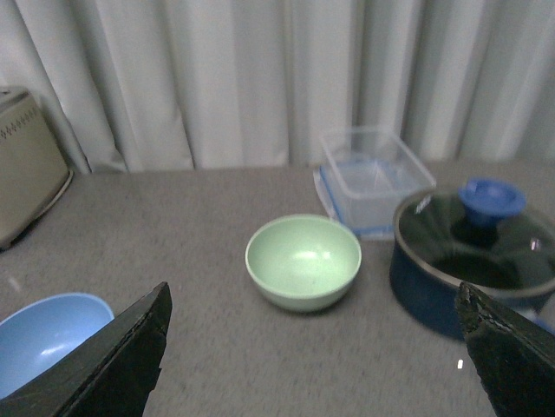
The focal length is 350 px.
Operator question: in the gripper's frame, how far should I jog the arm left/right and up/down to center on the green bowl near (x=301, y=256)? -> right 2.2 centimeters, down 21.0 centimeters
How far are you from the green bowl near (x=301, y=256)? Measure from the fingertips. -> approx 36.0 centimeters
